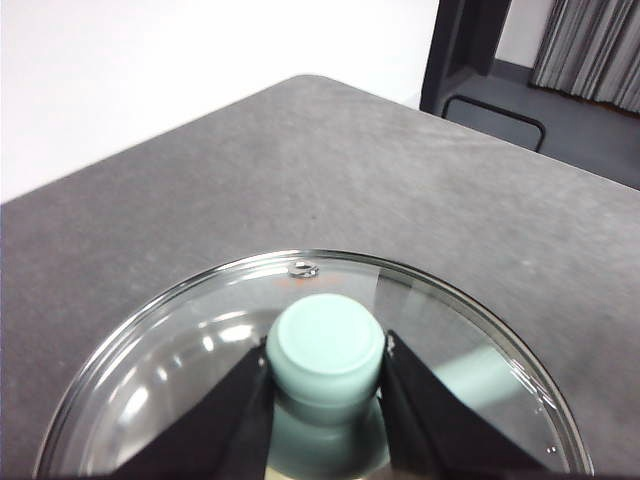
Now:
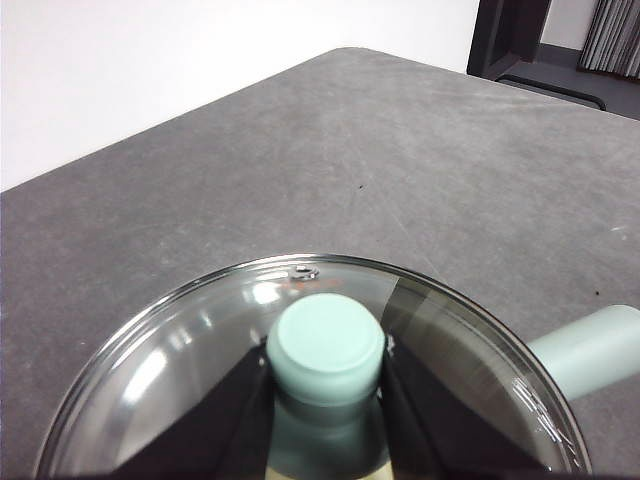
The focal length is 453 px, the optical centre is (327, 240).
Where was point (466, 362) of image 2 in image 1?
hidden
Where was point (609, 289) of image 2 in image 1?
[515, 318]
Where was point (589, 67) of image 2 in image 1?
[539, 84]
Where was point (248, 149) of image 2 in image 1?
[212, 177]
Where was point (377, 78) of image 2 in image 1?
[333, 109]
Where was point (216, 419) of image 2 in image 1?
on the gripper
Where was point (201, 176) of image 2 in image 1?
[168, 203]
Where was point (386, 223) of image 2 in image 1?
hidden
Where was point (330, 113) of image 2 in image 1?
[289, 143]
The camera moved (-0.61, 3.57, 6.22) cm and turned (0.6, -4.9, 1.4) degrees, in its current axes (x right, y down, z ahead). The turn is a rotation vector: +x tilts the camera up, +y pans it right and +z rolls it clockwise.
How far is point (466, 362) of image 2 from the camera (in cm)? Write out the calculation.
Same point in image 1: hidden, so can't triangulate
Depth ≈ 15.6 cm
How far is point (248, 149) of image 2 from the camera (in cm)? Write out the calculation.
Same point in image 1: (212, 177)
Lens distortion: small
Corrected for the turn = (212, 177) rotated by (-0.6, 4.9, -1.4) degrees = (251, 185)
Shift in y = 185 − 149 = 36 px
Pixels from centre = 185 − 240 = -55 px
Depth = (focal length × move down − pixels from centre × move ahead) ÷ shift = (453 × 3.57 − (-55) × 6.22) ÷ 36 = (1617.21 − (-342.1)) ÷ 36 = 1959.31 ÷ 36 = 54.4 cm
